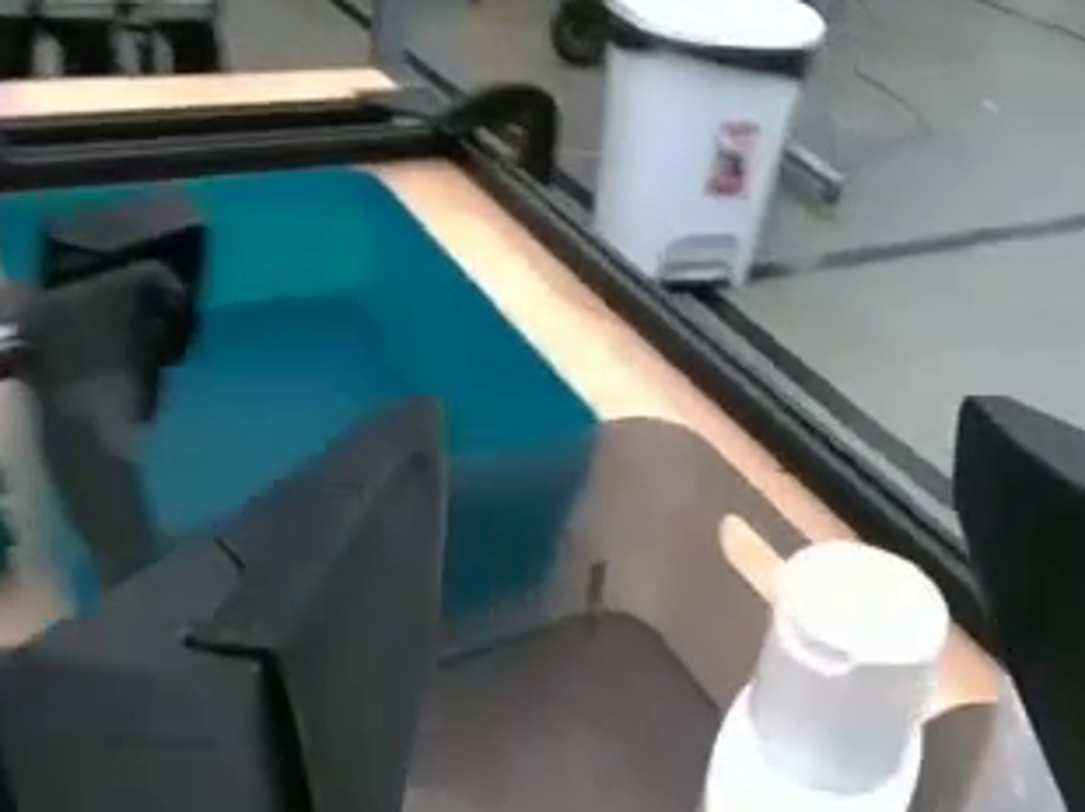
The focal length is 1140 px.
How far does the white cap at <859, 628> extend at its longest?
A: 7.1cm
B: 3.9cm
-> B
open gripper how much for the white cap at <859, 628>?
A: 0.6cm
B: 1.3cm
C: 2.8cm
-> C
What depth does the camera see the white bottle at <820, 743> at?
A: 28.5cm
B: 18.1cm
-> B
